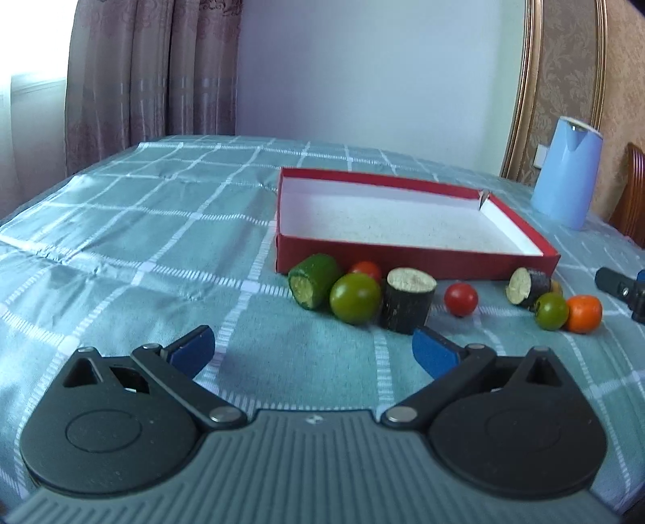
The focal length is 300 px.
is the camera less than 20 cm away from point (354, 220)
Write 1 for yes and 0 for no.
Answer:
0
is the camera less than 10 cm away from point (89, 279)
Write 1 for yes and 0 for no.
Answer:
0
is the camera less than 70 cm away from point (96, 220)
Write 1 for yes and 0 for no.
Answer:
1
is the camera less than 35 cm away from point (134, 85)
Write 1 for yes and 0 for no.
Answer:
0
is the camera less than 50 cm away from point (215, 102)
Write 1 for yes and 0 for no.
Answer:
0
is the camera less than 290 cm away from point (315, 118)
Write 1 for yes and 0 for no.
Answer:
1
